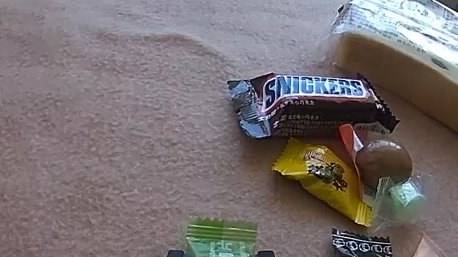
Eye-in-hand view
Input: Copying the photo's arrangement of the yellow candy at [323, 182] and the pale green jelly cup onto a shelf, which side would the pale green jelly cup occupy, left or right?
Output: Right
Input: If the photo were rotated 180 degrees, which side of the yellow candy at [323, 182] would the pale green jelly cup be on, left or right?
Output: Left
